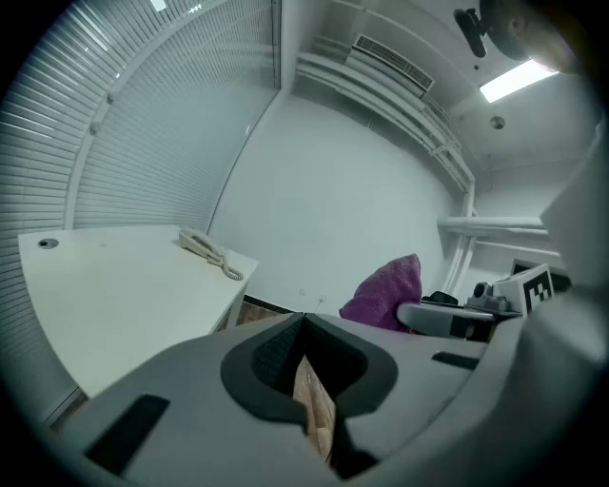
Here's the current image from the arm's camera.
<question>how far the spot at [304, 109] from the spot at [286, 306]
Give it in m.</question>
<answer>roughly 2.43m</answer>
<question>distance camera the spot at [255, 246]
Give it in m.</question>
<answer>roughly 1.47m</answer>
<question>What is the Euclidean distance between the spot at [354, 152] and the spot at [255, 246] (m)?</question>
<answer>roughly 1.57m</answer>
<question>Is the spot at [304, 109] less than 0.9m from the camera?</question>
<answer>no</answer>
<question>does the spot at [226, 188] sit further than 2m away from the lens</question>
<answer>no</answer>
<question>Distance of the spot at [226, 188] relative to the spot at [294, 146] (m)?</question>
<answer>roughly 0.84m</answer>
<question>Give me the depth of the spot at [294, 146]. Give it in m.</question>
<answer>roughly 1.38m</answer>
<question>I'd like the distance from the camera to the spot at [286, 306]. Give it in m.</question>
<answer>roughly 1.67m</answer>
